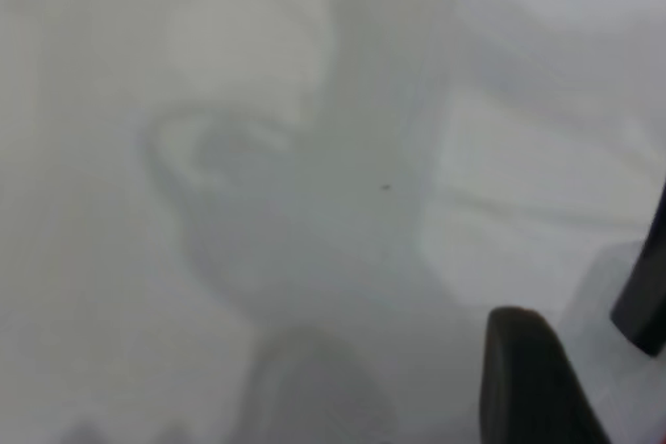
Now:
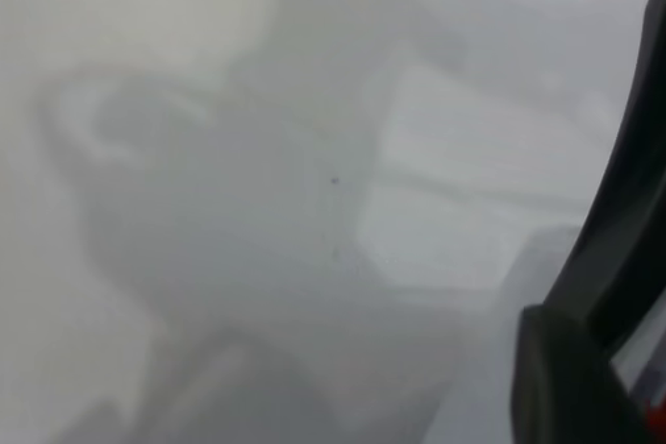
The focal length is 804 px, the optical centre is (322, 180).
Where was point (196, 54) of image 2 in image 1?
[257, 76]
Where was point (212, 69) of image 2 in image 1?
[271, 89]
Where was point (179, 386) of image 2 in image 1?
[243, 367]
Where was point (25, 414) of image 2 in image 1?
[113, 384]
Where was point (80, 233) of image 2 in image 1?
[159, 230]
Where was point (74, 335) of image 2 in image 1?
[153, 318]
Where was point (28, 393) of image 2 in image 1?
[115, 366]
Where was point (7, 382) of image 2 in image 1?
[98, 356]
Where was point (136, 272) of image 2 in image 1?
[206, 265]
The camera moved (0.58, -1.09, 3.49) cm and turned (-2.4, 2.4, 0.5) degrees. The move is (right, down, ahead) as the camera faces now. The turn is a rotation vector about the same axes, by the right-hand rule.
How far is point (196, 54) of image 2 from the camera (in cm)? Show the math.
Match in image 1: (257, 76)
Lens distortion: small
Without the rotation = (257, 76) rotated by (2.4, -2.4, -0.5) degrees = (221, 42)
Parallax in x = 221 − 196 = 25 px
Pixels from centre = 221 − 322 = -101 px
Depth = (focal length × move right − pixels from centre × move ahead) ÷ parallax = (804 × 0.58 − (-101) × 3.49) ÷ 25 = (466.32 − (-352.49)) ÷ 25 = 818.81 ÷ 25 = 32.8 cm
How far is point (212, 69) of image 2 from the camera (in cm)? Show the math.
Match in image 1: (271, 89)
Lens distortion: small
Without the rotation = (271, 89) rotated by (2.4, -2.4, -0.5) degrees = (236, 55)
Parallax in x = 236 − 212 = 24 px
Pixels from centre = 236 − 322 = -86 px
Depth = (focal length × move right − pixels from centre × move ahead) ÷ parallax = (804 × 0.58 − (-86) × 3.49) ÷ 24 = (466.32 − (-300.14)) ÷ 24 = 766.46 ÷ 24 = 31.9 cm
